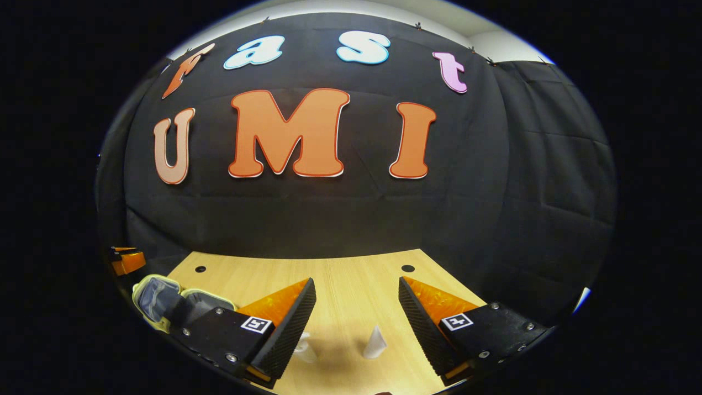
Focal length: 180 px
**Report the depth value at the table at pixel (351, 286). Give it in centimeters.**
52.3 centimeters

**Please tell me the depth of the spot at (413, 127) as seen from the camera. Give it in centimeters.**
54.4 centimeters

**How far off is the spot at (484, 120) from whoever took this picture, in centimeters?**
55.9 centimeters

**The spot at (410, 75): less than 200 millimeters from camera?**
No

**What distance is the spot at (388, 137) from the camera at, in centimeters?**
53.8 centimeters

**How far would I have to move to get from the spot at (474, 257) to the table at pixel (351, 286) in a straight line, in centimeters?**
60.7 centimeters

